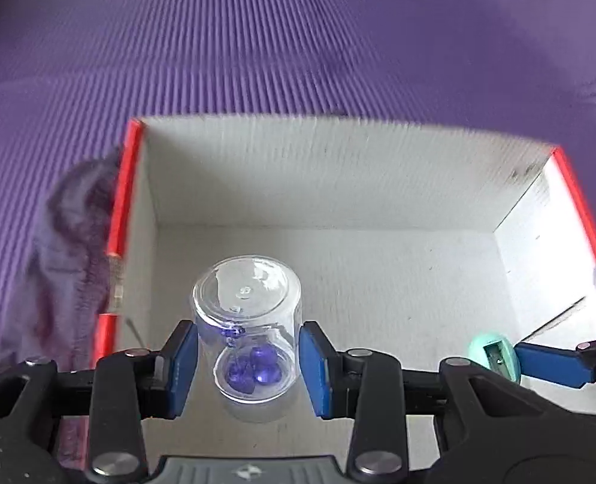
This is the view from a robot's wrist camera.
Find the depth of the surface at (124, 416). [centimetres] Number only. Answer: 7.1
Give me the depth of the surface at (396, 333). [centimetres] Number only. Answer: 30.4
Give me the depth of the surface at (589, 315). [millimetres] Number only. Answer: 237
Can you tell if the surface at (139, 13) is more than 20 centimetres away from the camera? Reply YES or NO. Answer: YES
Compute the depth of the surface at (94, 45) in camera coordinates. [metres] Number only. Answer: 0.491
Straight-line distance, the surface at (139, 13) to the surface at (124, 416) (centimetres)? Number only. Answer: 62.6
